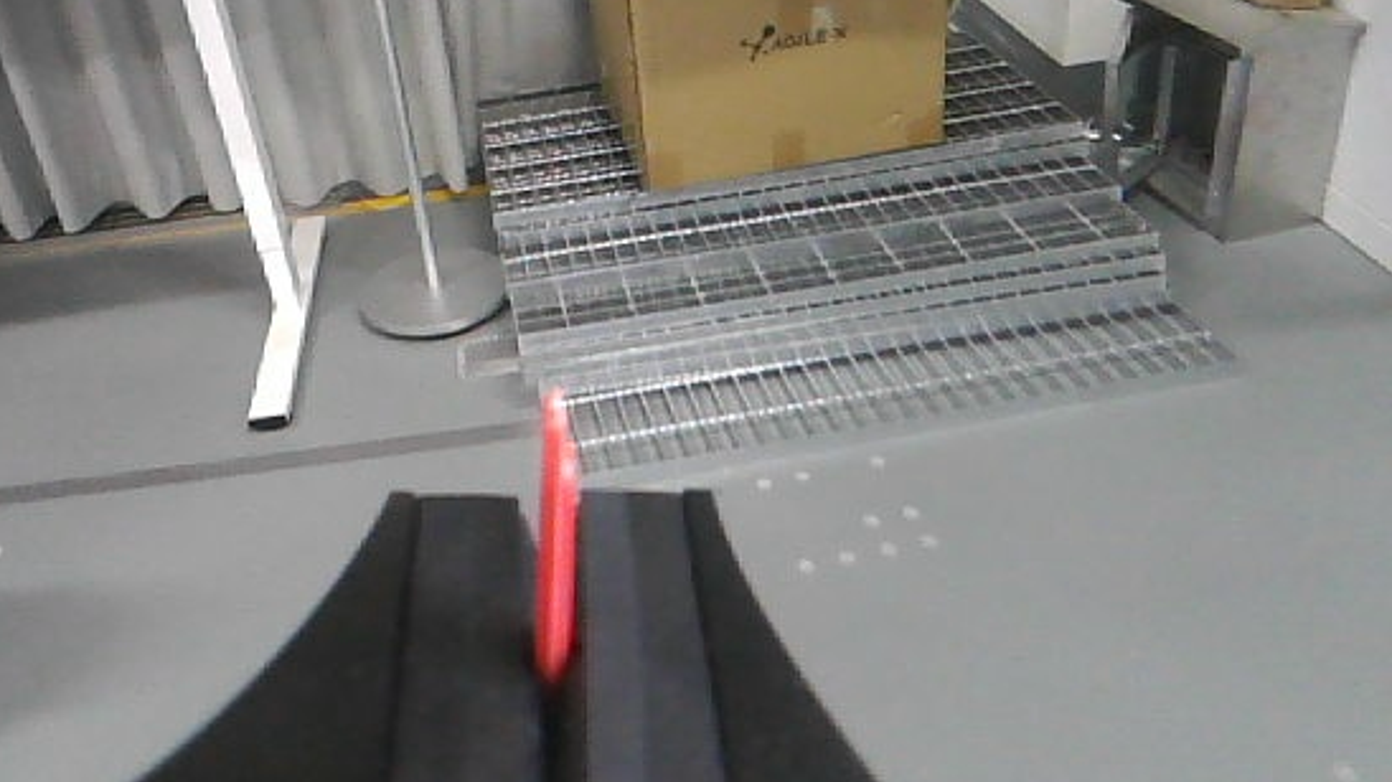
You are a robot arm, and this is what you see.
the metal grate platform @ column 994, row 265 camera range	1840 mm.
